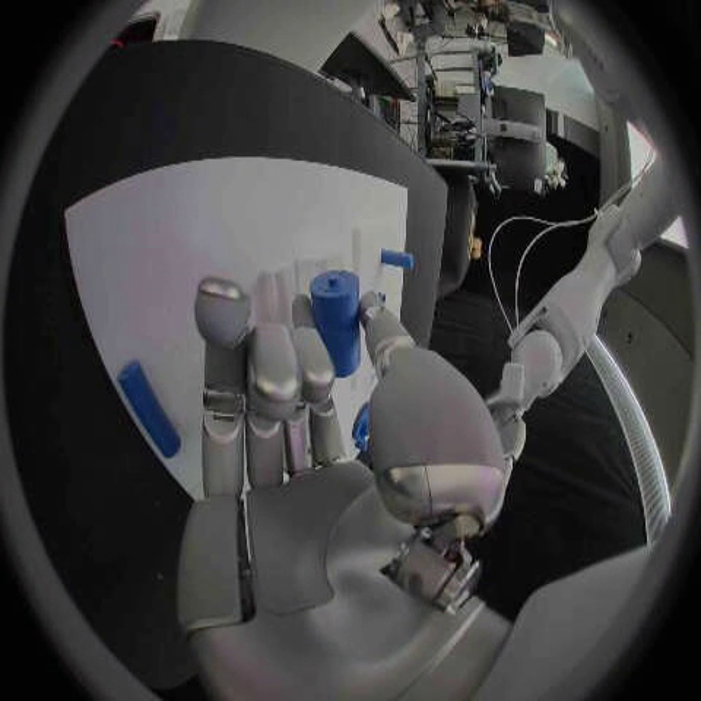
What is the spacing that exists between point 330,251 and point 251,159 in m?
0.099

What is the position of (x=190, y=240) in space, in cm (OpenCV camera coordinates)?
(-9.0, -5.1, 8.6)

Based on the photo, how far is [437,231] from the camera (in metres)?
0.507

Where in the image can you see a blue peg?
(149, 408)

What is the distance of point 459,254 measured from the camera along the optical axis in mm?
1279

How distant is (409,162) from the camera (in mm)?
273

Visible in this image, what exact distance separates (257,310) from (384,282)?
0.204 m

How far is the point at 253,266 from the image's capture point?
125 millimetres

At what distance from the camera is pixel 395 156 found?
0.766 ft

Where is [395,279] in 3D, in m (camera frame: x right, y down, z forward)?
(0.085, -0.095, 0.319)

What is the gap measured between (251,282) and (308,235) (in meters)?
0.061

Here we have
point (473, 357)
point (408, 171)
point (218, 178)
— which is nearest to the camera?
point (218, 178)

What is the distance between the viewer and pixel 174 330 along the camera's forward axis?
9.1 centimetres

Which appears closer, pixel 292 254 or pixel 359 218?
pixel 292 254

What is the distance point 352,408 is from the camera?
0.303 metres

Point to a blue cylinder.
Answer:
(335, 320)

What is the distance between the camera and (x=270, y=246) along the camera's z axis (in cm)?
13.2

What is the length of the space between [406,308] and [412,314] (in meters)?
0.059
